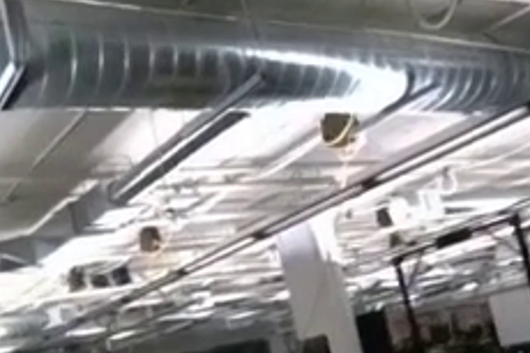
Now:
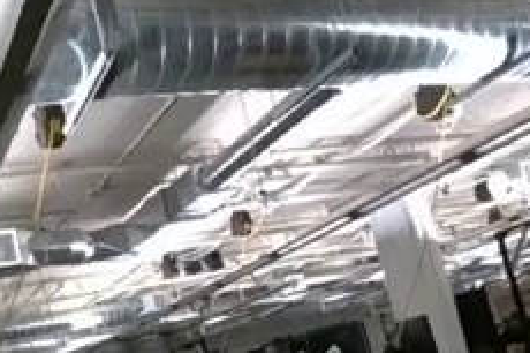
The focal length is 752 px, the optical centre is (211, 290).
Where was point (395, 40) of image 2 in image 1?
[301, 68]
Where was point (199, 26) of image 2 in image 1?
[110, 43]
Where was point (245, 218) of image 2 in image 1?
[153, 234]
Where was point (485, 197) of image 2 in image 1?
[386, 222]
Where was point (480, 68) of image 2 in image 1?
[381, 99]
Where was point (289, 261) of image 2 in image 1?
[196, 278]
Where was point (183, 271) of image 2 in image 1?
[89, 284]
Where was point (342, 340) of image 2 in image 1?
out of view
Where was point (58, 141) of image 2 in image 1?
out of view
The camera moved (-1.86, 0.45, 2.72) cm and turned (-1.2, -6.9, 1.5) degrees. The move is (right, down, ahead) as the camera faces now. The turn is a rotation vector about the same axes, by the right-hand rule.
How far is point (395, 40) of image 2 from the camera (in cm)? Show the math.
Match in image 1: (301, 68)
Lens distortion: small
Without the rotation = (301, 68) rotated by (1.2, 6.9, -1.5) degrees = (389, 42)
Shift in x = 389 - 395 = -6 px, too small to triangulate
Depth ~ 343.9 cm
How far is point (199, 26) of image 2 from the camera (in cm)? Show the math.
Match in image 1: (110, 43)
Lens distortion: small
Without the rotation = (110, 43) rotated by (1.2, 6.9, -1.5) degrees = (194, 29)
Shift in x = 194 - 199 = -5 px, too small to triangulate
Depth ~ 303.0 cm
